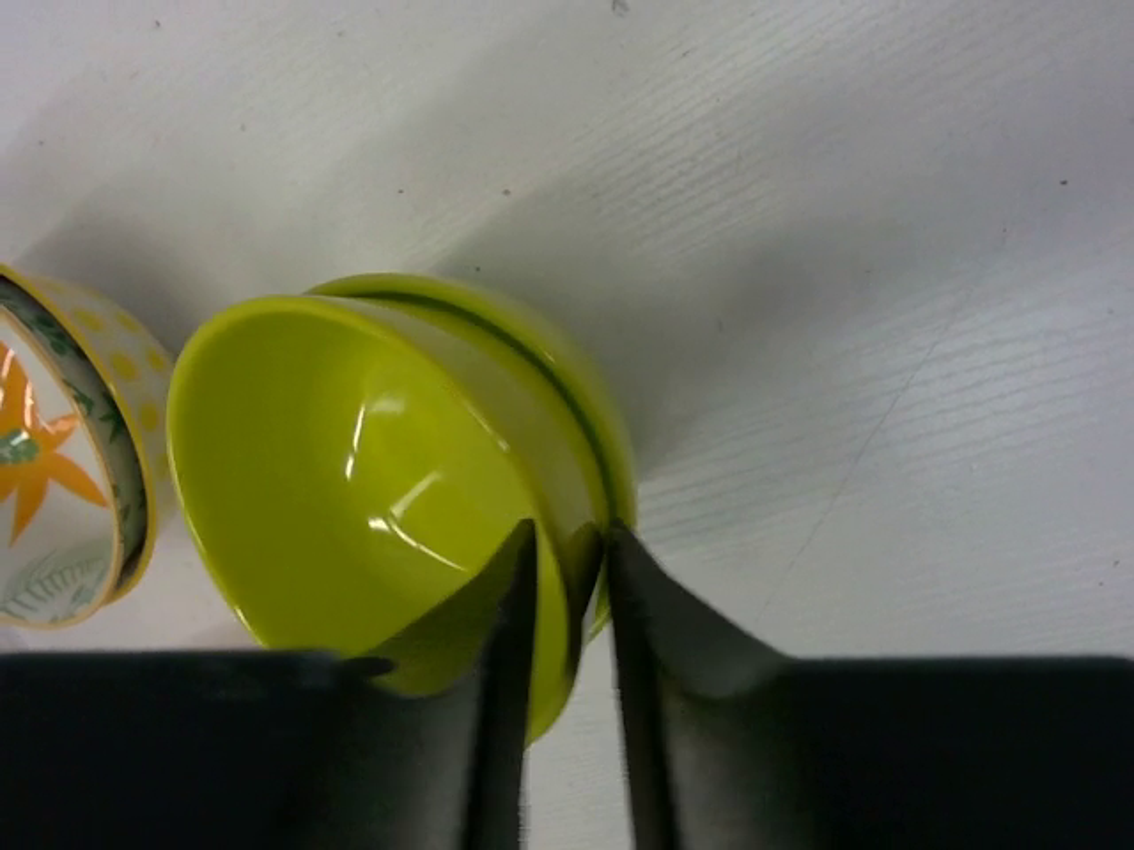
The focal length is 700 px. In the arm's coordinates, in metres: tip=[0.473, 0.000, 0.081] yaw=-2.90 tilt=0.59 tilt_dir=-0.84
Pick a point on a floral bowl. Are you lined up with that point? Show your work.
Floral bowl: pixel (54, 480)
Going straight down, the gripper lands at: (574, 519)
Error right in the image ≈ -0.214 m
Error up in the image ≈ -0.036 m (measured parallel to the ground, though from here the point appears above the landing spot)
Image right, in the arm's axes = (cos(yaw), sin(yaw)) = (cos(-2.90), sin(-2.90)) = (-0.971, -0.239)
Image up, in the arm's axes = (-sin(yaw), cos(yaw)) = (0.239, -0.971)
Move = error right * image right + error up * image up = -0.214 * (-0.971, -0.239) + (-0.036) * (0.239, -0.971) = (0.199, 0.086) m
Goal = tip + move = (0.473, 0.000) + (0.199, 0.086) = (0.672, 0.086) m
Distance to move = sqrt(0.199^2 + 0.086^2) = 0.217 m
Lined up (within 0.02 m)? 0.217 >= 0.02, so no
